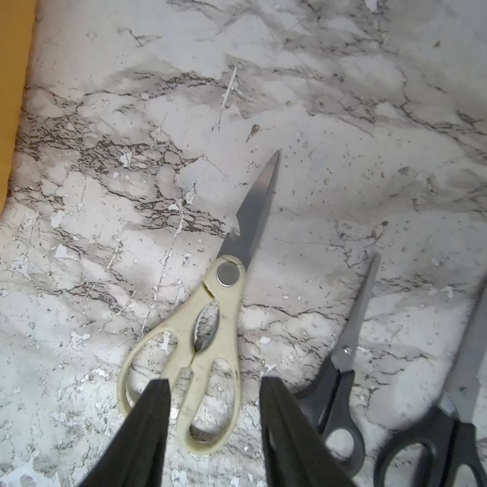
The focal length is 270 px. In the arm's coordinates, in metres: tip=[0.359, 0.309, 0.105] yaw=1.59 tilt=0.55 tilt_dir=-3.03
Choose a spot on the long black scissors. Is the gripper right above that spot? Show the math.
Long black scissors: pixel (323, 399)
Where the gripper would land: (215, 336)
Gap right in the picture ~ 0.069 m
Gap up in the picture ~ -0.036 m
Picture right, in the arm's axes = (cos(yaw), sin(yaw)) = (cos(1.59), sin(1.59)) = (-0.019, 1.000)
Picture up, in the arm's axes = (-sin(yaw), cos(yaw)) = (-1.000, -0.019)
Move = gap right * picture right + gap up * picture up = 0.069 * (-0.019, 1.000) + (-0.036) * (-1.000, -0.019) = (0.035, 0.070) m
Goal = tip + move = (0.359, 0.309) + (0.035, 0.070) = (0.394, 0.379) m
Length of the move = sqrt(0.035**2 + 0.070**2) = 0.078 m
Lined up (within 0.02 m)? 0.078 >= 0.02, so no
